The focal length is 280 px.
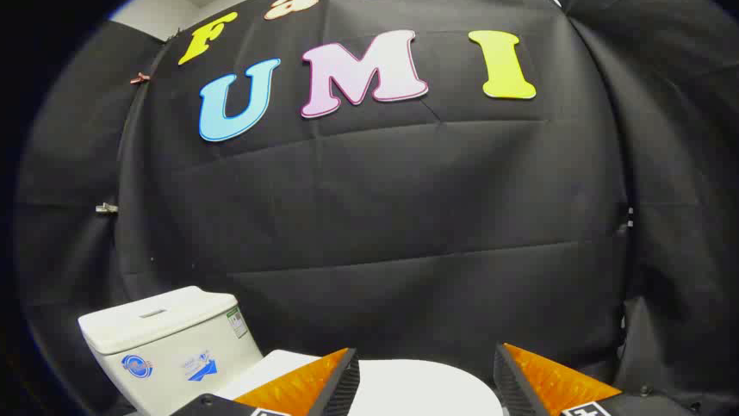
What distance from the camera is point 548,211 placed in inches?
25.99

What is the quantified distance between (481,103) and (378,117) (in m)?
0.30

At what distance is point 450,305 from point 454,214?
0.965 ft

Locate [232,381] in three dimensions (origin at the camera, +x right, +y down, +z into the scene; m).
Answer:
(-0.315, 0.388, 0.404)

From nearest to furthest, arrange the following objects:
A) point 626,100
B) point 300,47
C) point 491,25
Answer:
1. point 626,100
2. point 491,25
3. point 300,47

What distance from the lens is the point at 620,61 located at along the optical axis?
473 mm

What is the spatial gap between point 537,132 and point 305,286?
853 millimetres

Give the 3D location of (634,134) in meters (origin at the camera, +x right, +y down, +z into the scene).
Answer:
(0.778, -0.291, 0.521)

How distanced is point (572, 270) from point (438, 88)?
74.5 cm

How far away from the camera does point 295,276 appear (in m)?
0.78

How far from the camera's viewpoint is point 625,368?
47.2cm

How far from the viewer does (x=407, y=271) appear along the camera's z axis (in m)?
0.73

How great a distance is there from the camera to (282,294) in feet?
2.58

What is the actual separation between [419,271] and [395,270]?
6.4 centimetres

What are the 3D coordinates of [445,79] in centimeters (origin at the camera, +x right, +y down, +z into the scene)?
(20.3, -44.3, 72.0)

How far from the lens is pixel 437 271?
0.72 m

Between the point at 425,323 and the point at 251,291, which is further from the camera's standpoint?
the point at 251,291

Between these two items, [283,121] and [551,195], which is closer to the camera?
[551,195]

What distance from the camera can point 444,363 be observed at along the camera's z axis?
0.71 m

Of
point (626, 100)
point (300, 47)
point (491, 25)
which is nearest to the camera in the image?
point (626, 100)

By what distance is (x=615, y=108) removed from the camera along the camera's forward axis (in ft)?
1.89

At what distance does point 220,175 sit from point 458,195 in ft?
2.48
